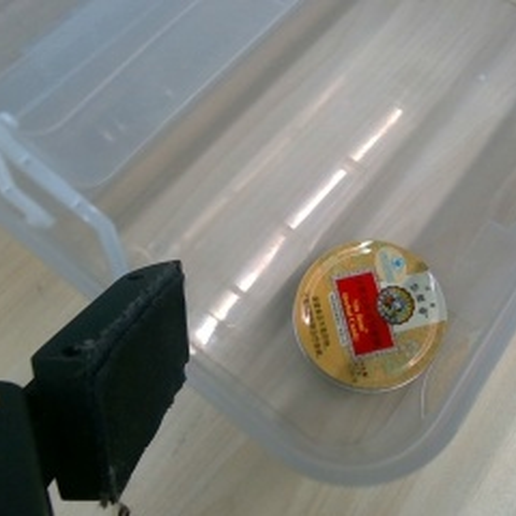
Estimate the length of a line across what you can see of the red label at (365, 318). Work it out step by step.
Actual size ≈ 3.5 cm
Edge pixels: (354, 276), (374, 351)
Apparent size = √((374 - 354)² + (351 - 276)²) = 78 px
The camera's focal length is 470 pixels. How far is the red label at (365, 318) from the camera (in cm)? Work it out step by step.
Distance from the camera = focal length × actual size / apparent size = 470 × 3.5 / 78 = 21.1 cm
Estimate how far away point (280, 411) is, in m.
0.22
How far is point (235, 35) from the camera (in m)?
0.31
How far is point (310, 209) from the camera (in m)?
0.26
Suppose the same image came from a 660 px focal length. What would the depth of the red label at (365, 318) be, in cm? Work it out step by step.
Distance from the camera = focal length × actual size / apparent size = 660 × 3.5 / 78 = 29.6 cm
